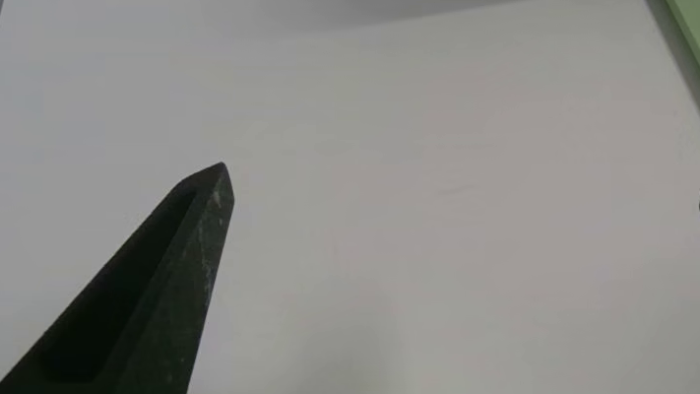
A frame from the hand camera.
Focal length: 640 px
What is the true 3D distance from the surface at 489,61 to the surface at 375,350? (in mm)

About 184 mm.

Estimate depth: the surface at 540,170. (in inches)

About 12.9 in.

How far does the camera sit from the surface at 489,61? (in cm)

About 37.1 cm.

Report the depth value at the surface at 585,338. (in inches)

About 11.0 in.

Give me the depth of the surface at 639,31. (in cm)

About 36.5 cm.

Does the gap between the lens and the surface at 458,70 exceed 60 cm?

No.

